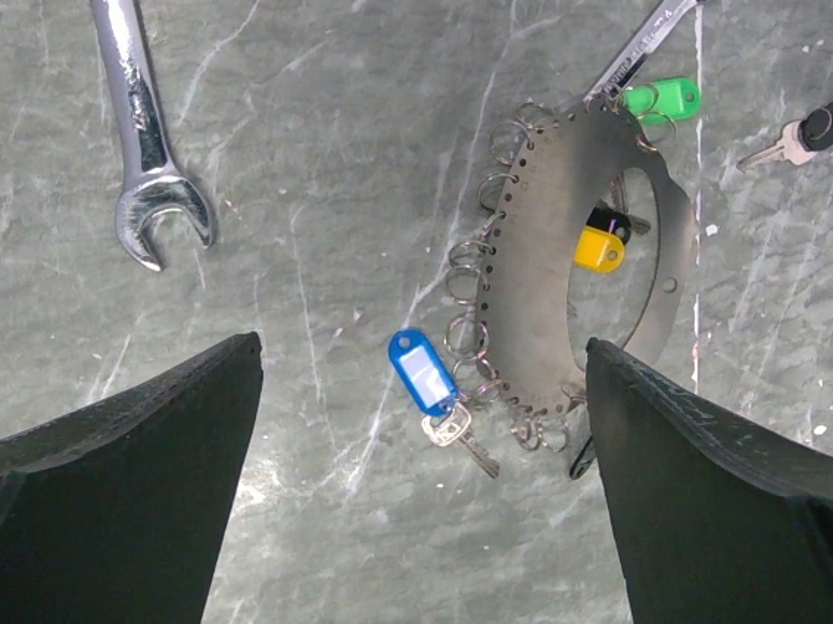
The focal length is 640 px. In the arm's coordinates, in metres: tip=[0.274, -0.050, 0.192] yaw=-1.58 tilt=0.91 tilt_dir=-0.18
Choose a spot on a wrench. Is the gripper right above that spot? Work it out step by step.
Wrench: at (161, 193)
Going straight down, the gripper lands at: (362, 310)
Error right in the image: about -0.097 m
Error up in the image: about 0.056 m
Image right, in the arm's axes = (cos(yaw), sin(yaw)) = (cos(-1.58), sin(-1.58)) = (-0.009, -1.000)
Image up, in the arm's axes = (-sin(yaw), cos(yaw)) = (1.000, -0.009)
Move = error right * image right + error up * image up = -0.097 * (-0.009, -1.000) + 0.056 * (1.000, -0.009) = (0.057, 0.096) m
Target = tip + move = (0.274, -0.050) + (0.057, 0.096) = (0.331, 0.046) m
Length of the move = sqrt(0.057^2 + 0.096^2) = 0.112 m
Lined up (within 0.02 m)? 0.112 >= 0.02, so no
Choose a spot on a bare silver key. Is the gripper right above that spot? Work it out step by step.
Bare silver key: at (789, 152)
Going straight down, the gripper lands at: (362, 310)
Error right in the image: about 0.247 m
Error up in the image: about 0.092 m
Image right, in the arm's axes = (cos(yaw), sin(yaw)) = (cos(-1.58), sin(-1.58)) = (-0.009, -1.000)
Image up, in the arm's axes = (-sin(yaw), cos(yaw)) = (1.000, -0.009)
Move = error right * image right + error up * image up = 0.247 * (-0.009, -1.000) + 0.092 * (1.000, -0.009) = (0.090, -0.248) m
Target = tip + move = (0.274, -0.050) + (0.090, -0.248) = (0.364, -0.298) m
Length of the move = sqrt(0.090^2 + (-0.248)^2) = 0.264 m
Lined up (within 0.02 m)? 0.264 >= 0.02, so no
